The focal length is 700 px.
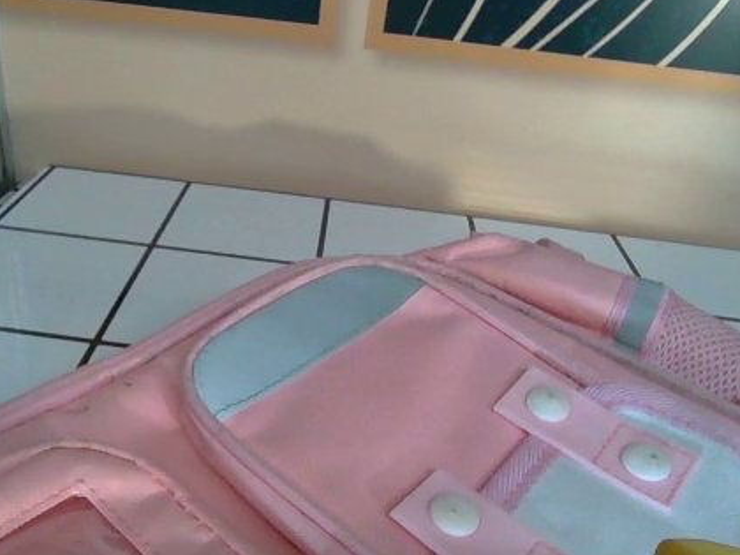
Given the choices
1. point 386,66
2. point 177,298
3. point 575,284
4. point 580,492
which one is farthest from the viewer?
point 386,66

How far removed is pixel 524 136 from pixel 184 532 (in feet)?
1.23

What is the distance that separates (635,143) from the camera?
0.49 m

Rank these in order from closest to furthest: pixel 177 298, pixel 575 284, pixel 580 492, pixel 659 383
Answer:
pixel 580 492 < pixel 659 383 < pixel 575 284 < pixel 177 298

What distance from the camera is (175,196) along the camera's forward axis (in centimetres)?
46.9

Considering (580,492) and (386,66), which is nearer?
(580,492)

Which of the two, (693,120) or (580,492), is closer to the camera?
(580,492)

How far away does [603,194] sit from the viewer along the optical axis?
0.50 m

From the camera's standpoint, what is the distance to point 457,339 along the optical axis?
258 mm

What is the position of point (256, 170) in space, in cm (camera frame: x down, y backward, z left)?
(-7.6, -49.6, 8.1)

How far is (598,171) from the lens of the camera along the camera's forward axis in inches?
19.52

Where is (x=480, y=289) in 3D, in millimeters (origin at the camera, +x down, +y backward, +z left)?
(5, -294, -45)

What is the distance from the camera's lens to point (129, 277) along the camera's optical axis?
37.2 cm

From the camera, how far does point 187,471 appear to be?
20.0 cm

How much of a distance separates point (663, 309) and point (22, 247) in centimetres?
33.0

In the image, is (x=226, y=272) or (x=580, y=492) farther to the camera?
(x=226, y=272)

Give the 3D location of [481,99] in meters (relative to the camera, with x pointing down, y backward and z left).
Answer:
(-0.116, -0.475, -0.072)

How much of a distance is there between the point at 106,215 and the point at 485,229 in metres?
0.25

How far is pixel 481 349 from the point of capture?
25.5 cm

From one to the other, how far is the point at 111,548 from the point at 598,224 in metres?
0.42

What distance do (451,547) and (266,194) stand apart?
344 millimetres

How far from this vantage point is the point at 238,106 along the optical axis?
1.560 ft

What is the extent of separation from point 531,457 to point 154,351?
0.13 m
